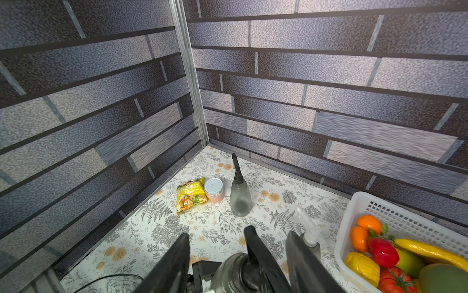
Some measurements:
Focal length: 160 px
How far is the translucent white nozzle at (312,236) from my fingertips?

36.4 centimetres in a straight line.

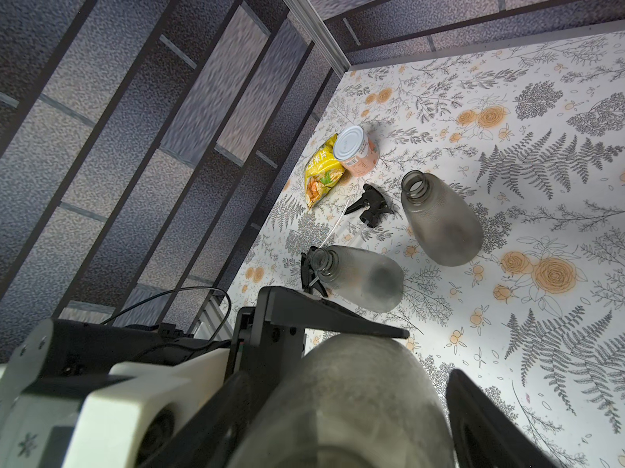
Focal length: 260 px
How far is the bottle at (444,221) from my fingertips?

23.9 centimetres in a straight line.

